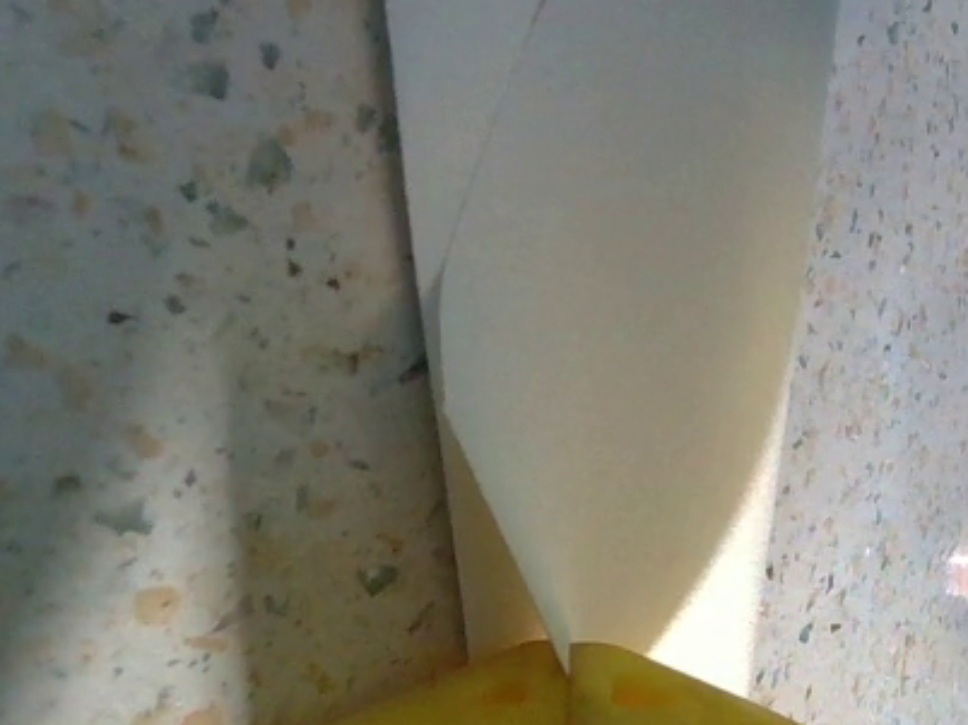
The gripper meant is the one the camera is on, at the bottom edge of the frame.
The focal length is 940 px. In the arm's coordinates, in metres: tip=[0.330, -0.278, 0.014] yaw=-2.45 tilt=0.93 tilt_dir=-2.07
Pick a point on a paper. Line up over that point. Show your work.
Paper: at (617, 232)
Going straight down, the gripper lands at: (528, 677)
Offset right in the image: about 0.008 m
Offset up in the image: about 0.045 m
Image right, in the arm's axes = (cos(yaw), sin(yaw)) = (cos(-2.45), sin(-2.45)) = (-0.770, -0.638)
Image up, in the arm's axes = (-sin(yaw), cos(yaw)) = (0.638, -0.770)
Move = offset right * image right + offset up * image up = 0.008 * (-0.770, -0.638) + 0.045 * (0.638, -0.770) = (0.023, -0.040) m
Target = tip + move = (0.330, -0.278) + (0.023, -0.040) = (0.353, -0.318) m
Distance to move = sqrt(0.023^2 + (-0.040)^2) = 0.046 m
Lined up before moving (within 0.02 m)? 0.046 >= 0.02, so no
